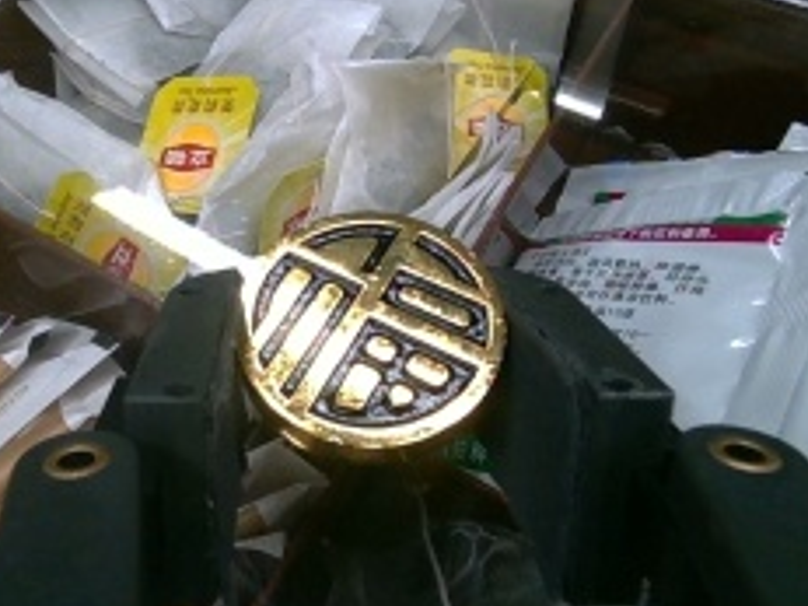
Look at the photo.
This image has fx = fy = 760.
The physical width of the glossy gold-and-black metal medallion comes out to 2.8 cm.
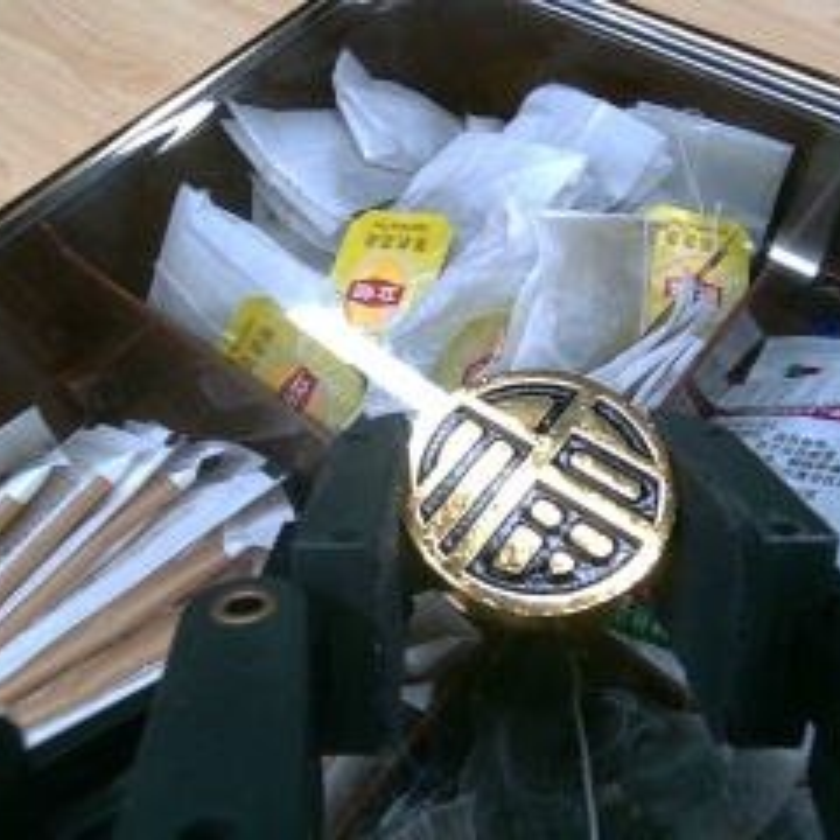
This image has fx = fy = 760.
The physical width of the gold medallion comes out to 3.0 cm.
